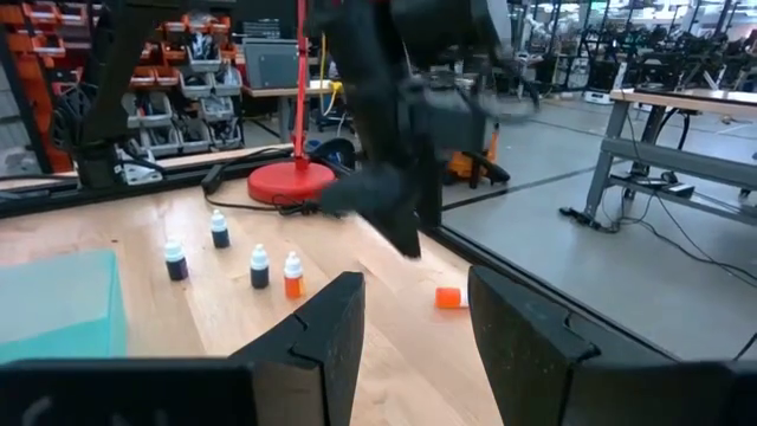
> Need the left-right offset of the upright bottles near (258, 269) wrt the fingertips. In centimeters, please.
13.8 to the left
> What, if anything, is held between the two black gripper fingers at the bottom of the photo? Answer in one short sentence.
The gripper isn't holding anything.
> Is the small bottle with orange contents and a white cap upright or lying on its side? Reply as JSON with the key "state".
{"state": "upright"}
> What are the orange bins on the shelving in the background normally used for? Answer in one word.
Storage
